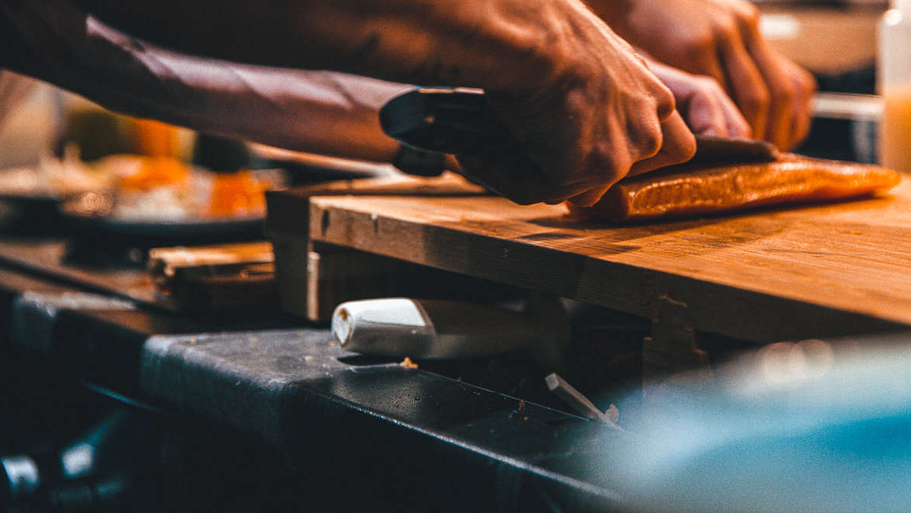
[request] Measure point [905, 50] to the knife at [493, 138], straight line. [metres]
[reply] 0.499 m
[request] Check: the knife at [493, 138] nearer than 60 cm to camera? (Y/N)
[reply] N
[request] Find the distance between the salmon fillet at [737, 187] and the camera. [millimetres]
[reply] 1047 mm
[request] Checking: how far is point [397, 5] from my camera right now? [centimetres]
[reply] 82.5 cm
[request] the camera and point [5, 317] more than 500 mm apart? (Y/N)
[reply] Y
